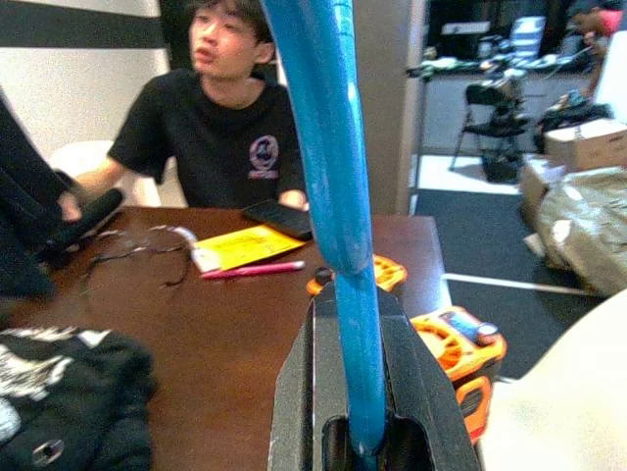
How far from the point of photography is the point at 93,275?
53.5 cm

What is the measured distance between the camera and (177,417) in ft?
1.050

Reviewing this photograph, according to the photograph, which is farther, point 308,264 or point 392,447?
point 308,264

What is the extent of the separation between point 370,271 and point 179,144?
3.028 ft

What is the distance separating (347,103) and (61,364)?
348 millimetres

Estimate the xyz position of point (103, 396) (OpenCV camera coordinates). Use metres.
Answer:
(-0.155, 0.123, 0.292)

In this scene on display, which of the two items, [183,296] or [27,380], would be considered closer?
[27,380]

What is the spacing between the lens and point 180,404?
13.09 inches

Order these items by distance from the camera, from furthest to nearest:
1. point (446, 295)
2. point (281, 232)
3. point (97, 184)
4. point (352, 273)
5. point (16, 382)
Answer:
point (97, 184), point (281, 232), point (446, 295), point (16, 382), point (352, 273)

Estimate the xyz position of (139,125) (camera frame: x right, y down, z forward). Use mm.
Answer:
(-388, -236, 887)

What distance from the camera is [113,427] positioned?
0.292 m

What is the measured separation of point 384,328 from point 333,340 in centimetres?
1.1

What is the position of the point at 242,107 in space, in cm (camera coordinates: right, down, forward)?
(-15.8, -27.7, 89.3)

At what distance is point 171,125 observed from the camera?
89.3cm

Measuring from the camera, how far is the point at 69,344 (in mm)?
333

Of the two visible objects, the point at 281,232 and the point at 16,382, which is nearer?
the point at 16,382

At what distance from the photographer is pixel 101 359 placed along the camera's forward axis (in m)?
0.318

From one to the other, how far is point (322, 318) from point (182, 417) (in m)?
0.291

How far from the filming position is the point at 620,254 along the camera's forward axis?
4.615 ft

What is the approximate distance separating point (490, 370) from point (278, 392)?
23.1cm

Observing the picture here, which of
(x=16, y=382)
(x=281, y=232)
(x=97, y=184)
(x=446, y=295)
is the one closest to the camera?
(x=16, y=382)

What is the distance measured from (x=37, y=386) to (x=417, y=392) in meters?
0.320

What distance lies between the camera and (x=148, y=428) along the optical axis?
310 millimetres
